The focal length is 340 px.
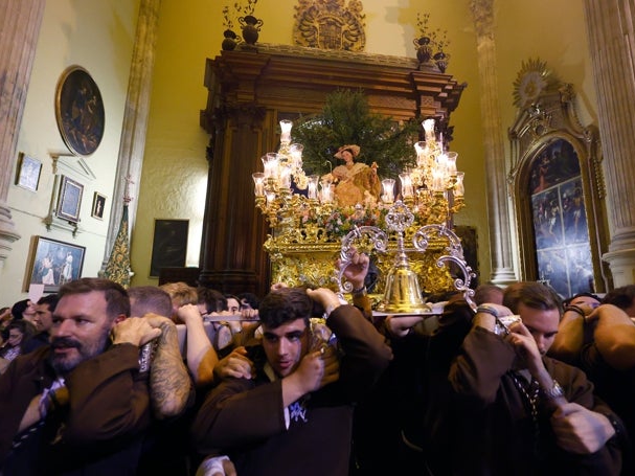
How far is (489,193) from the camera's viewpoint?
8.80 meters

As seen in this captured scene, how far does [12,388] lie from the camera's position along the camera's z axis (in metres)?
1.20

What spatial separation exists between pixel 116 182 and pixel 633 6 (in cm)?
913

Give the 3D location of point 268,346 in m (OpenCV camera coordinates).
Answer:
(-0.20, 0.44, 1.37)

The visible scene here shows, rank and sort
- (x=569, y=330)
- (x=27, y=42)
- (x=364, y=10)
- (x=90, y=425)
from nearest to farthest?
1. (x=90, y=425)
2. (x=569, y=330)
3. (x=27, y=42)
4. (x=364, y=10)

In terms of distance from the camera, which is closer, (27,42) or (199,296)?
(199,296)

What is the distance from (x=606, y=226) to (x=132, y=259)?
9.41 meters

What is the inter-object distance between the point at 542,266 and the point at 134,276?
356 inches

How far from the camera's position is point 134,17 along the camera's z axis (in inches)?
326

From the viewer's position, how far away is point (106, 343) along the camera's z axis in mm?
1349

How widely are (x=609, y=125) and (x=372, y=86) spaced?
11.5ft

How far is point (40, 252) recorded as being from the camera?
17.5 ft

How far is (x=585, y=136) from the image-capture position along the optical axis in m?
6.31

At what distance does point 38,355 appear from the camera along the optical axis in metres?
1.30

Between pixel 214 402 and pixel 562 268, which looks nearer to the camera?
pixel 214 402

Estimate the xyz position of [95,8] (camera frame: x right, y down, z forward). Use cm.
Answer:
(-438, -453, 675)

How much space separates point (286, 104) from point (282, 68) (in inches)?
23.4

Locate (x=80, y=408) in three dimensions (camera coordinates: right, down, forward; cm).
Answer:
(-74, 53, 106)

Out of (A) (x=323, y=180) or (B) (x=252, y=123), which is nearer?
(A) (x=323, y=180)

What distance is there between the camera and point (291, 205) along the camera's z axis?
11.7ft

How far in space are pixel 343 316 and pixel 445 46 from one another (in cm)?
1062

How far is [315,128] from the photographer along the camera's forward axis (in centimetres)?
469

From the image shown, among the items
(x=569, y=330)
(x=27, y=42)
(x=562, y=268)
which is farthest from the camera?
(x=562, y=268)
